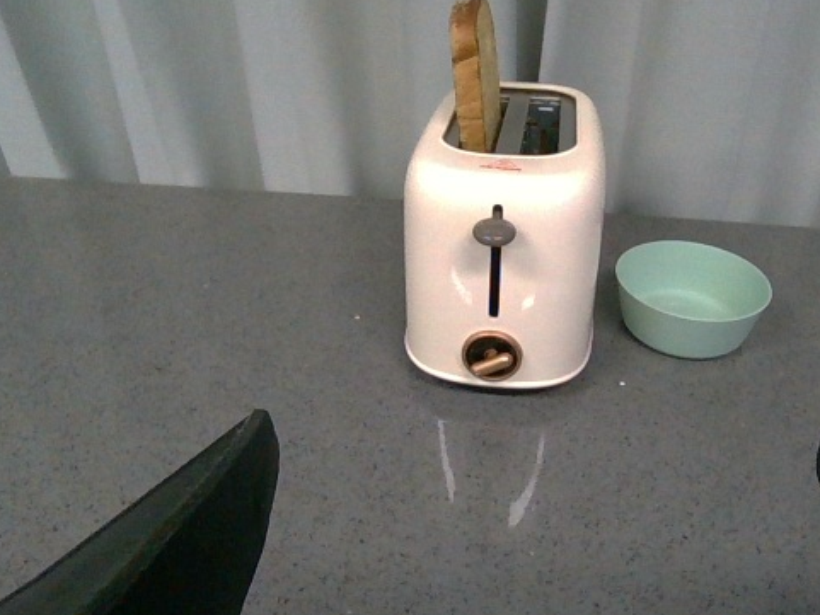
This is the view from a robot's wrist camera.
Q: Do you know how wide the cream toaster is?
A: 12.2 cm
